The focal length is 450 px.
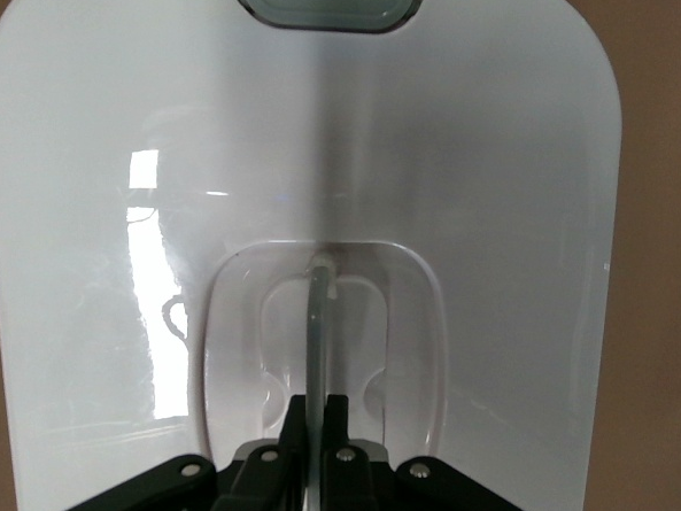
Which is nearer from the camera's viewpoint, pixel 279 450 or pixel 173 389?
pixel 279 450

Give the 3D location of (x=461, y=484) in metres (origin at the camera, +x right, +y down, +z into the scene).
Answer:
(0.029, 0.054, 0.105)

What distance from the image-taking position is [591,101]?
6.89 inches

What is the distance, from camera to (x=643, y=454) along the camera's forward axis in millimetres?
367

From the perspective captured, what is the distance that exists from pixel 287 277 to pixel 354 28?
9.2 cm

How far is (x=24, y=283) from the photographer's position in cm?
15.7

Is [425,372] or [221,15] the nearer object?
[221,15]

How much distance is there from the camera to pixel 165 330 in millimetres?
171

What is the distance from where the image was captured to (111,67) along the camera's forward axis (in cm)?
15.0

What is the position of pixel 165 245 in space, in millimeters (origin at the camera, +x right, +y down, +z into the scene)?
(-65, -4, 165)

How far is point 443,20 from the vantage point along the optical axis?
15.8cm

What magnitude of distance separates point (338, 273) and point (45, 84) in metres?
0.119

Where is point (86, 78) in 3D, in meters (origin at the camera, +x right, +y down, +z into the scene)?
(-0.086, -0.060, 0.150)

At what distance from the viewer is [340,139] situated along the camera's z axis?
0.163 m

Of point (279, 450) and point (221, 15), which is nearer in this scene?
point (279, 450)

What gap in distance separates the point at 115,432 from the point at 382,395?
0.106 m

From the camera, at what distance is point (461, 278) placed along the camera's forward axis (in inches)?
7.06

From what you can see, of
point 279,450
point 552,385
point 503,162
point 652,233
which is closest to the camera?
point 279,450

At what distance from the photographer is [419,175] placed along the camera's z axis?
16.9 centimetres

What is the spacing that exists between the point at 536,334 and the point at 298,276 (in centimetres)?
10.5

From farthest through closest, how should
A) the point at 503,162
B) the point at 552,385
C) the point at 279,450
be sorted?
the point at 552,385
the point at 503,162
the point at 279,450

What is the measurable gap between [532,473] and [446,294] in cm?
9.6

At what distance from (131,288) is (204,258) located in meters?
0.029
